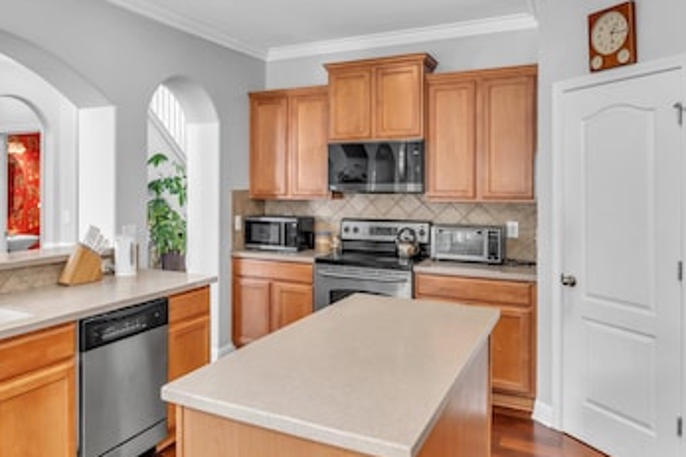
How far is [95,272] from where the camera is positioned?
3115 mm

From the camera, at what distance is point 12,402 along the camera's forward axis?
213 cm

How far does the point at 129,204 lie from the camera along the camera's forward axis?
3506mm

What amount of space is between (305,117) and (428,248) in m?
1.47

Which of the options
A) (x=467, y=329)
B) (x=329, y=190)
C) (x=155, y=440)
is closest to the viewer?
(x=467, y=329)

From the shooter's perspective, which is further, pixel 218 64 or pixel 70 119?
pixel 70 119

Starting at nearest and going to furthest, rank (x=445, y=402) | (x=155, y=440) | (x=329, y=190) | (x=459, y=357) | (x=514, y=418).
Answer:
(x=445, y=402) < (x=459, y=357) < (x=155, y=440) < (x=514, y=418) < (x=329, y=190)

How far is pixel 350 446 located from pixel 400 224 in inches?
136

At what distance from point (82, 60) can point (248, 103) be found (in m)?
1.99

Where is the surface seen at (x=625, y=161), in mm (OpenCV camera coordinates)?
(1429, -365, 3212)

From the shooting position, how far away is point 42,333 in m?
2.26

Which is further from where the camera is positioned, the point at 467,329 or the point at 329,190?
the point at 329,190

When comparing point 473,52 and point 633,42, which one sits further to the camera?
point 473,52

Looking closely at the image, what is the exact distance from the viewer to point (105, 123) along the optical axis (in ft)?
11.0

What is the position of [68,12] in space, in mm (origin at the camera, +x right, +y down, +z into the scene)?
(-1574, -1234, 2945)

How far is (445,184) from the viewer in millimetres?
4382

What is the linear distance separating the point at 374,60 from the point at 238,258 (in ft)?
6.42

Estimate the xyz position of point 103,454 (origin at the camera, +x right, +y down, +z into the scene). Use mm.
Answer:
(-1150, 1072, 2623)

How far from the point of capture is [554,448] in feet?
11.5

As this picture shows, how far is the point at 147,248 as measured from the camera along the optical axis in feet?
12.4

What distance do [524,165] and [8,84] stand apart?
15.0 feet

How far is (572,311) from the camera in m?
3.56

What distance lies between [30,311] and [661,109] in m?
3.12
